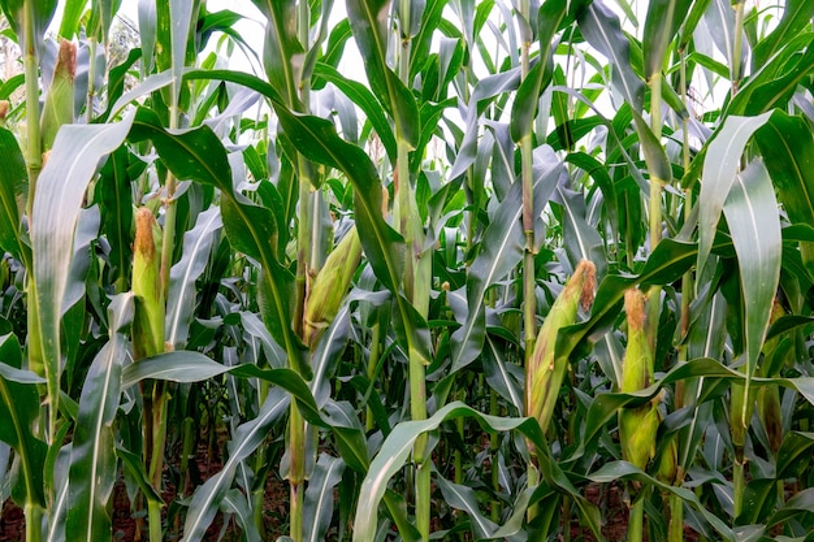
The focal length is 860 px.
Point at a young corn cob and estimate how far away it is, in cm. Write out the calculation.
Location: (636, 381)
Edges: (635, 289), (640, 468)
Span in the image = sqrt((640 - 635)^2 + (468 - 289)^2) = 179 px
Physical span ≈ 28.1 cm
Distance from the camera = focal length * physical span / span in the image = 860 * 28.1 / 179 = 135.0 cm
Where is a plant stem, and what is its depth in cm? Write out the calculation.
Location: (656, 207)
Edges: (653, 350), (658, 72)
Span in the image = sqrt((658 - 653)^2 + (350 - 72)^2) = 278 px
Physical span ≈ 44.9 cm
Distance from the camera = focal length * physical span / span in the image = 860 * 44.9 / 278 = 138.9 cm
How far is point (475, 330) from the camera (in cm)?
139.9
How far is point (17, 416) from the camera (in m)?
1.246
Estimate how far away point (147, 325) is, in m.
1.360
